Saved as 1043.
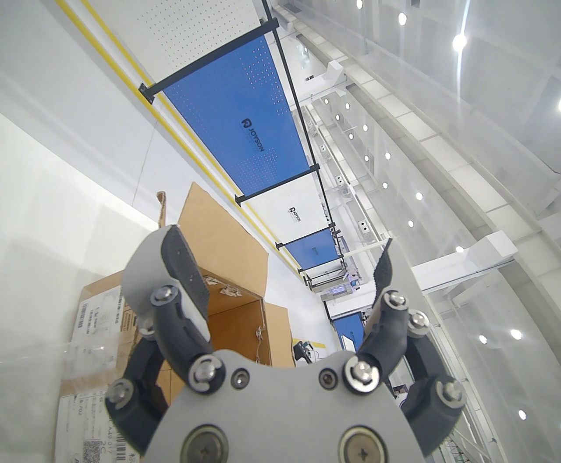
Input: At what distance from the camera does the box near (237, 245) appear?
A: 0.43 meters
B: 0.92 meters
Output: A
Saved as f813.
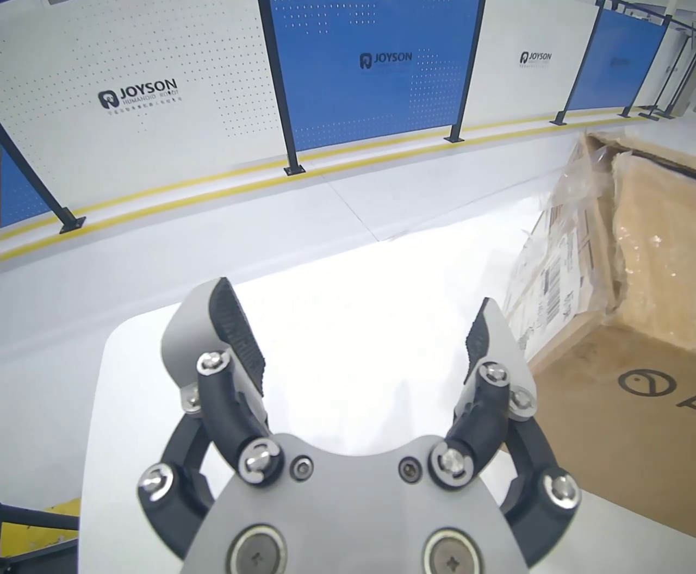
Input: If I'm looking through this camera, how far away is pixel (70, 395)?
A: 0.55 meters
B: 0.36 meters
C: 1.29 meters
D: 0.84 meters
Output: D
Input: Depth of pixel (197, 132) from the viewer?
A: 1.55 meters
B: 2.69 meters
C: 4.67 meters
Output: A
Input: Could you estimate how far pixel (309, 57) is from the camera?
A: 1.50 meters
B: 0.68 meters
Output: A
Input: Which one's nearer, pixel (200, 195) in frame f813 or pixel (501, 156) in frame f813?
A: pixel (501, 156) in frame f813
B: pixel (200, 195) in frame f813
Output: B
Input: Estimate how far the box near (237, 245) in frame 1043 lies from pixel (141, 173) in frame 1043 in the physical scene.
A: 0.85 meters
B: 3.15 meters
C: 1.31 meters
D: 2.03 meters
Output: C
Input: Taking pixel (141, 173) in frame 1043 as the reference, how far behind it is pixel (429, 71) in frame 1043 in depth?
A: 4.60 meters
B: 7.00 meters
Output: A
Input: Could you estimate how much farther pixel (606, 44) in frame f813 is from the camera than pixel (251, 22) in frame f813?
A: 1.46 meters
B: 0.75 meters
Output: B
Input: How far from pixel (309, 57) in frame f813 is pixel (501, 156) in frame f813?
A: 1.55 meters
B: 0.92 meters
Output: A
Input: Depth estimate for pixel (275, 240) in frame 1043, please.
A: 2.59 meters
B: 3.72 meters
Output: B
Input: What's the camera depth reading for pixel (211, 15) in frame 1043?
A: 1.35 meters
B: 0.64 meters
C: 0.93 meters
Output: A
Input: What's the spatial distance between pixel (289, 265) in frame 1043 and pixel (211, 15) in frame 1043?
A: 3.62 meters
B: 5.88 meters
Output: A
